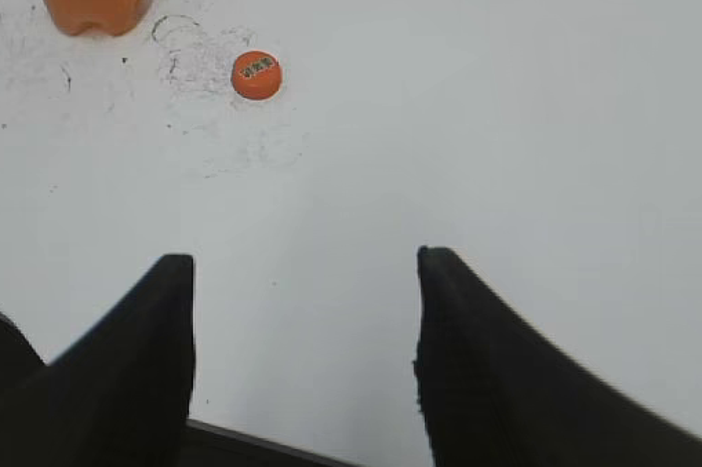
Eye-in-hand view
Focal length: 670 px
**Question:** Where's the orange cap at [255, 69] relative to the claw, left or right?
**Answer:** Left

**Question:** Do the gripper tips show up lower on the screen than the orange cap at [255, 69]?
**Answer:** Yes

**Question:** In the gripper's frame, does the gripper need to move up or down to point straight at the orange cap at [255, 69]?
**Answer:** Down

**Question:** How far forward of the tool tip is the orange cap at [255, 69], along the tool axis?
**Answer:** 28.3 cm

